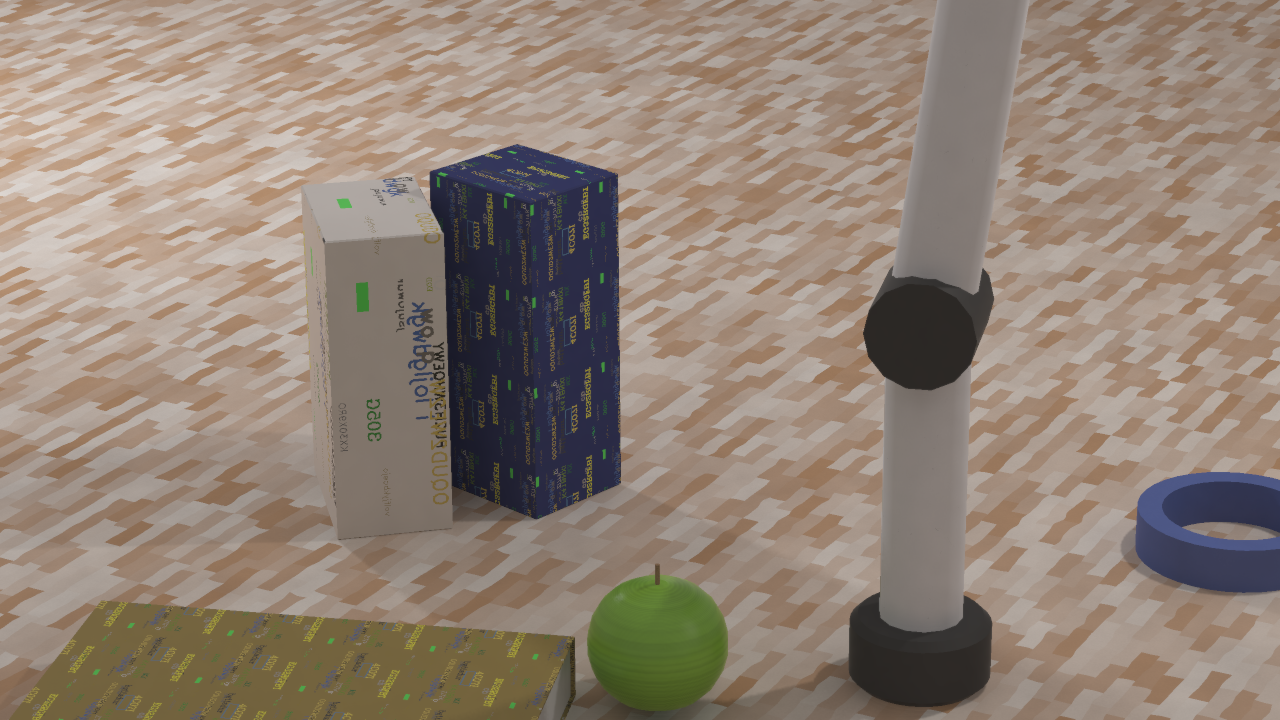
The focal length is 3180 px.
Tell me the distance from the camera to point 350,85. No need to be exact. Answer: The range from the camera to point 350,85 is 2.5 metres.
What is the depth value of the box located at 531,327? No need to be exact. Answer: The estimated depth of the box located at 531,327 from the camera is 1.7 metres.
For this image, is point 318,170 less than 1 metre away from the camera? (Y/N) Answer: N
What is the distance between the camera and point 1056,162? No need to be exact. Answer: The camera sees point 1056,162 at a depth of 2.3 metres.
